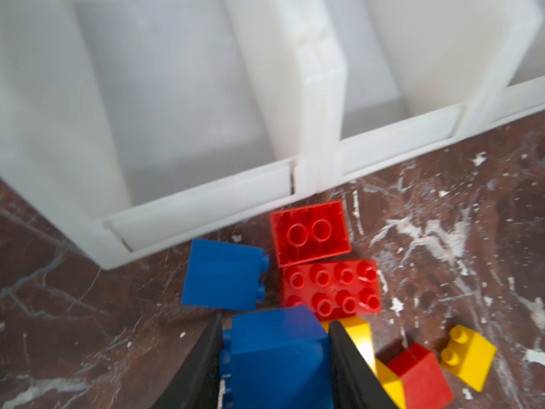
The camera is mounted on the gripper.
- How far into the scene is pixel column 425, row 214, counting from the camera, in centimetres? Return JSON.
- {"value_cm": 18.4}
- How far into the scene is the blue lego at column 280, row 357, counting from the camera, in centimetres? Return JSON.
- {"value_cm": 8.1}
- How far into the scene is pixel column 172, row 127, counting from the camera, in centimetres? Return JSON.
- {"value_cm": 15.8}
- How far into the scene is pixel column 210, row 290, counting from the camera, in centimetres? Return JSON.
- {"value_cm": 12.3}
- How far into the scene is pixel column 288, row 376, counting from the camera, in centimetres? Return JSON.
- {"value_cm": 8.1}
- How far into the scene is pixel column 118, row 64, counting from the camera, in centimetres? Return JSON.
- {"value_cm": 15.8}
